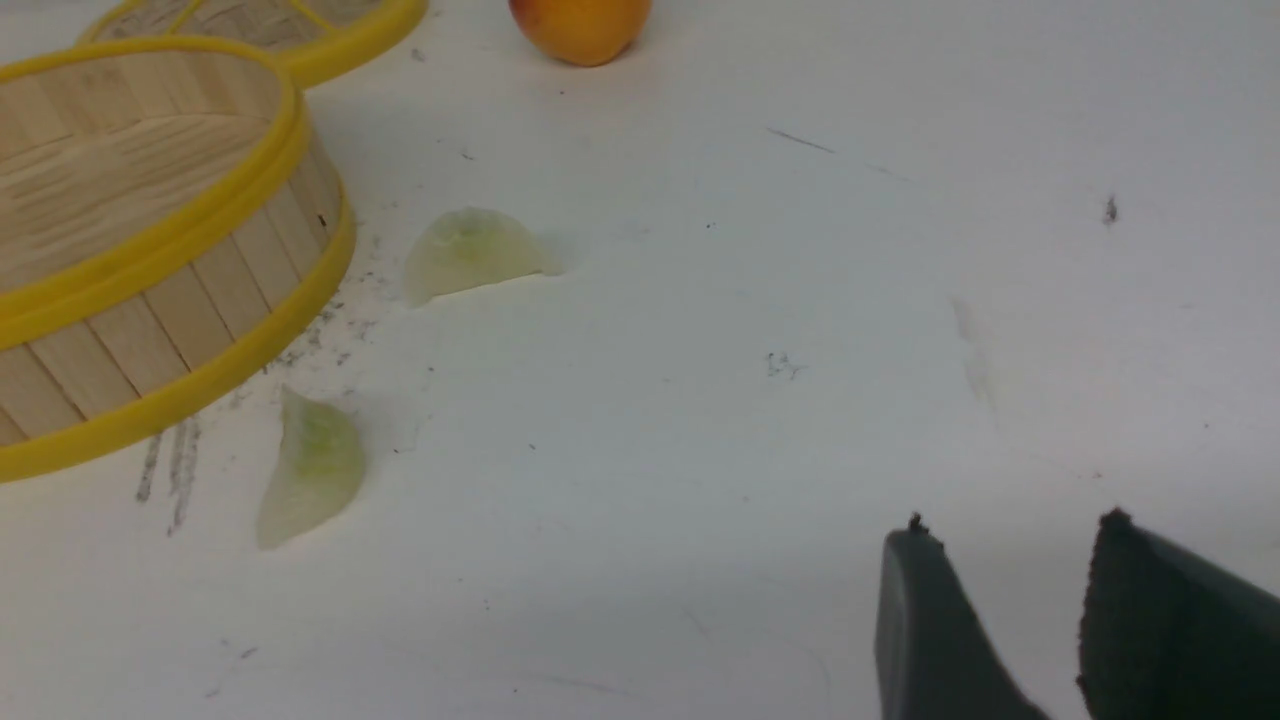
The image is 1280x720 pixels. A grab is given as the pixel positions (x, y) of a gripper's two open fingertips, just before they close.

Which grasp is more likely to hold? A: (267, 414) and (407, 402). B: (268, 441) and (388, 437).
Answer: B

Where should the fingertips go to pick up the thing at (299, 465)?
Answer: [[244, 465], [404, 452]]

